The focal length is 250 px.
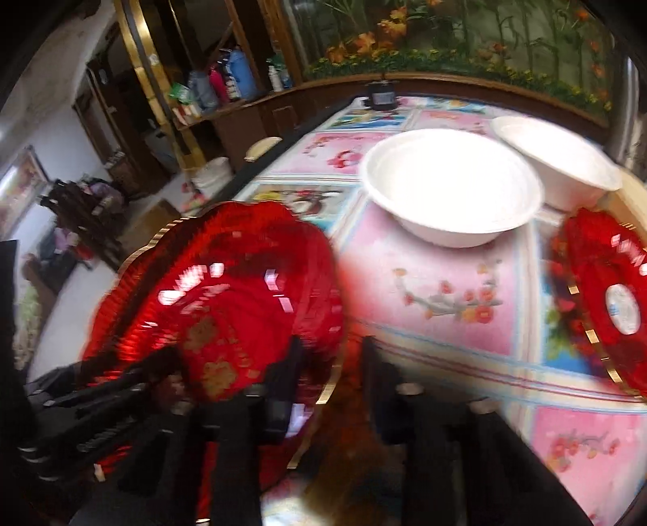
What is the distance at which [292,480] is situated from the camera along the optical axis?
9.0 cm

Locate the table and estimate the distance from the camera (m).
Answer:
(444,283), 0.140 m

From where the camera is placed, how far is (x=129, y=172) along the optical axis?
2.521 m

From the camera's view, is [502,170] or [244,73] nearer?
[502,170]

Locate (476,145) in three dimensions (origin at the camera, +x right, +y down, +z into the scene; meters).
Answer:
(0.118, -0.107, 0.155)

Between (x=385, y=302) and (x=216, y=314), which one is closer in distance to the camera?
(x=385, y=302)

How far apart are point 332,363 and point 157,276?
0.178 metres

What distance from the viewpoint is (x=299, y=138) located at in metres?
0.348

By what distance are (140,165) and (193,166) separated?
5.680ft

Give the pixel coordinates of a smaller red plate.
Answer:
(606, 300)

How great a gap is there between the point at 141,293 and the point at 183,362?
8.6 cm

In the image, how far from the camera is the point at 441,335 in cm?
12.2

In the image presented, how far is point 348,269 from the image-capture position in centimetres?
16.3

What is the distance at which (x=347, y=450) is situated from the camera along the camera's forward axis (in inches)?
3.78

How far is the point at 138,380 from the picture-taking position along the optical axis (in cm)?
9.5

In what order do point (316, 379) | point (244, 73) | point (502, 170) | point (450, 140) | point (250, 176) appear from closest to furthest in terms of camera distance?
point (316, 379)
point (502, 170)
point (450, 140)
point (250, 176)
point (244, 73)

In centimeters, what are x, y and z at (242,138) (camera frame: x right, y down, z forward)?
(-53.2, -84.6, 127.3)

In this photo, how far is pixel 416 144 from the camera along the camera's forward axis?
17.5 centimetres

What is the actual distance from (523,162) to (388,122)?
0.260 meters
